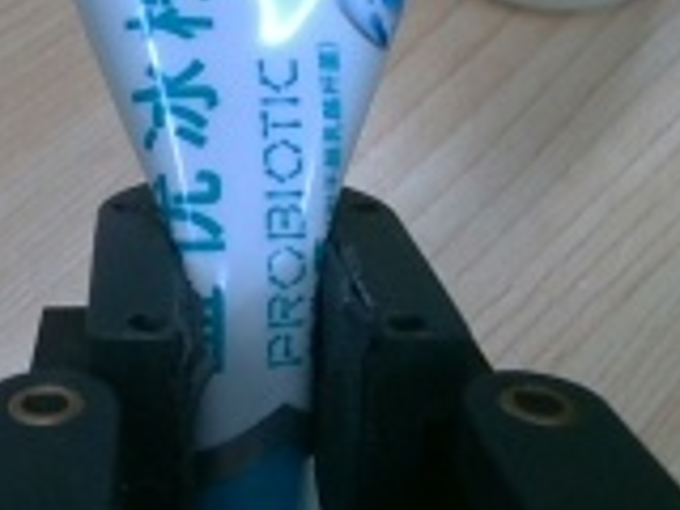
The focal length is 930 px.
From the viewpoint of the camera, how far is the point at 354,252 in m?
0.087

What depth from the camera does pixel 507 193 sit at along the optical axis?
9.08 inches

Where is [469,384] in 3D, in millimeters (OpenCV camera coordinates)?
(10, 10, 76)

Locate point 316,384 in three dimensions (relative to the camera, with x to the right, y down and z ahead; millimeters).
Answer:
(-3, 12, 90)

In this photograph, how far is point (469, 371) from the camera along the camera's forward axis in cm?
7.8

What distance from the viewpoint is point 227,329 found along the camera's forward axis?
0.278 ft

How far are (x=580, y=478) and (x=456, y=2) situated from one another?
0.194 metres

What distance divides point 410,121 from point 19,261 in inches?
4.02

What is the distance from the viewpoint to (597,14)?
243mm

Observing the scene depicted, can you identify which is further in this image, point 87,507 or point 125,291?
point 125,291

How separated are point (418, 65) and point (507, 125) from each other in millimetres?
26

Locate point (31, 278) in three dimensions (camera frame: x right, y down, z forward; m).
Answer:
(-0.075, 0.006, 0.216)

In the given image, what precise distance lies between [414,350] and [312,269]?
15 millimetres

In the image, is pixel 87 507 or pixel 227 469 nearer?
pixel 87 507

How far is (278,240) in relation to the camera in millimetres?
84

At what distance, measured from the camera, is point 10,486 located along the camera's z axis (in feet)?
0.188

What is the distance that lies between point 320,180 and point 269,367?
0.059ft

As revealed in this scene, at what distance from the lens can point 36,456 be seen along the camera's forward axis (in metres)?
0.060

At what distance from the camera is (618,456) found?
6.8cm
